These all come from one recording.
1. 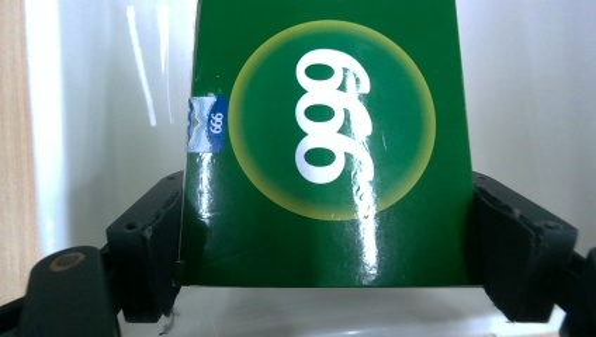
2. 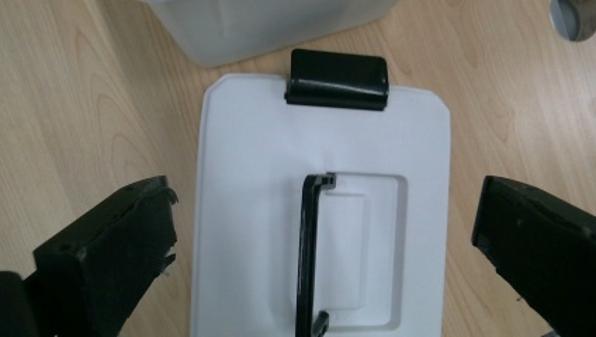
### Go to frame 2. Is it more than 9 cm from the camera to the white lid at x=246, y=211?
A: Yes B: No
A

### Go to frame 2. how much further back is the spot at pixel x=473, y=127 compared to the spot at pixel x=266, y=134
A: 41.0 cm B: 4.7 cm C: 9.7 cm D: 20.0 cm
B

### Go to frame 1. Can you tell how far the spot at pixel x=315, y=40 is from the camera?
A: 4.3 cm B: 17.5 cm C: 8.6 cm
C

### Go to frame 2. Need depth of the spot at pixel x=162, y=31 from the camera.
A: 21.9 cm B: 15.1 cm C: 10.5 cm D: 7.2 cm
A

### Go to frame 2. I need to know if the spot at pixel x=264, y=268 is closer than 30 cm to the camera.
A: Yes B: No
A

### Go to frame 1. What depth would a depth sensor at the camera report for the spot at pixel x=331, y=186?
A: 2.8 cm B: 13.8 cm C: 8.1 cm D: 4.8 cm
C

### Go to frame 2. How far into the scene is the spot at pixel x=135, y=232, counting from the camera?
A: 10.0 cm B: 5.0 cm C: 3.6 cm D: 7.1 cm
D

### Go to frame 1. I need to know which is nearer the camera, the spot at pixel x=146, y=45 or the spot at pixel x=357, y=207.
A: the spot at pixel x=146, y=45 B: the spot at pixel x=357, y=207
B

